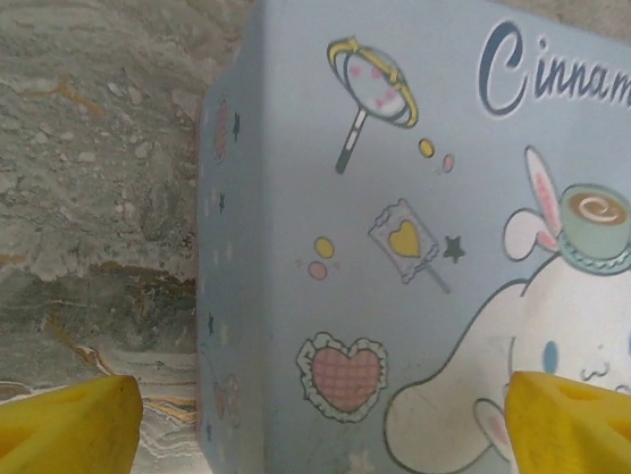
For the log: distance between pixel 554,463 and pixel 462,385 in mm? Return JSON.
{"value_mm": 21}

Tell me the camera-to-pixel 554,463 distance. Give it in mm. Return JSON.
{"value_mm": 77}

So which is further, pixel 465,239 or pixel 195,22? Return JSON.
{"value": "pixel 195,22"}

